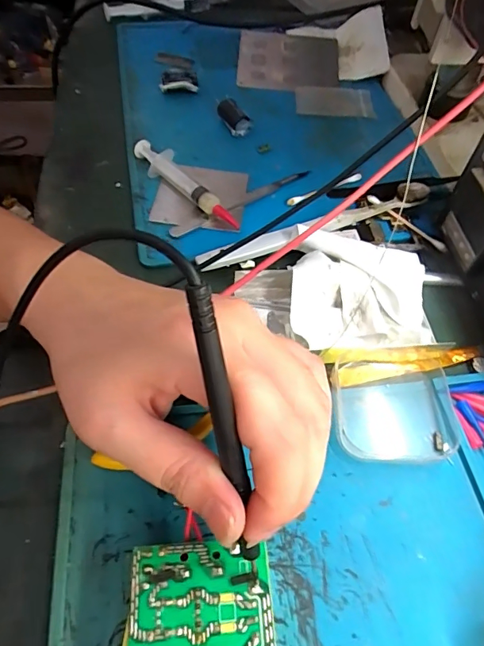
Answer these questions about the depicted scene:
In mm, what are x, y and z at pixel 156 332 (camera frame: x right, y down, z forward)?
(-30, 3, 160)

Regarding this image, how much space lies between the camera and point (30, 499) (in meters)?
0.224

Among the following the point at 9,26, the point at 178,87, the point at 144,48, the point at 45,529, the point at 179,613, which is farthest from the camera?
the point at 9,26

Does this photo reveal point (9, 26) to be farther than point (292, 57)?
Yes

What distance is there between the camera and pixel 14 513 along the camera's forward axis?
0.220 meters

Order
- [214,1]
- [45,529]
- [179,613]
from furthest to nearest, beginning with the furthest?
[214,1] > [45,529] > [179,613]

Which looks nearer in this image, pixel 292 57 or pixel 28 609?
pixel 28 609

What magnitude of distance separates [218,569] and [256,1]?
2.018 ft

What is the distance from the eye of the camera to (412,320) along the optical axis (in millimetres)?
295

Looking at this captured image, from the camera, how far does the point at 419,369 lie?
279mm

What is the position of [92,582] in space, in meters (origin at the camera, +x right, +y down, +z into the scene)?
(-0.067, 0.116, 0.206)

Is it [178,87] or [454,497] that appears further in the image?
[178,87]

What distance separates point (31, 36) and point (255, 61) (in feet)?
2.195

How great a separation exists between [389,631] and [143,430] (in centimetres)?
14.6

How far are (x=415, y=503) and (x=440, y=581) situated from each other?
35 mm

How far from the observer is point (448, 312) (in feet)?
1.042

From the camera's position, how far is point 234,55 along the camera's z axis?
469 millimetres

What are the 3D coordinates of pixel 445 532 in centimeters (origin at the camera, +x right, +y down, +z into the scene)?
(9.9, 10.3, 22.5)

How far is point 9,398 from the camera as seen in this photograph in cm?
23.5

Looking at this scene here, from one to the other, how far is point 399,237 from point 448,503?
188 millimetres

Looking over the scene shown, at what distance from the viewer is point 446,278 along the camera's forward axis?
315 millimetres

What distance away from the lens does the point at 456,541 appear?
0.223m

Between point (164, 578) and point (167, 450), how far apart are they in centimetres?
6.8
